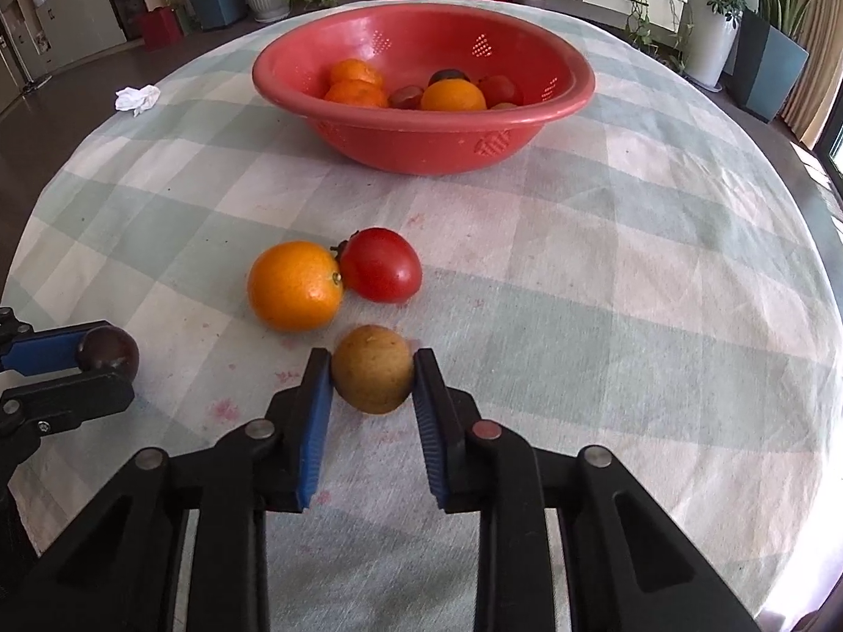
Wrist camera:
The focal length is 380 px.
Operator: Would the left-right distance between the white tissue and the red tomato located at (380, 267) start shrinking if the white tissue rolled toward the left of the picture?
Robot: No.
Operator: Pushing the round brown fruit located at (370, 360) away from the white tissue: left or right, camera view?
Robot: Right.
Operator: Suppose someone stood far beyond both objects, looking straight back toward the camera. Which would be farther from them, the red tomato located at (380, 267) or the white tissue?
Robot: The red tomato.
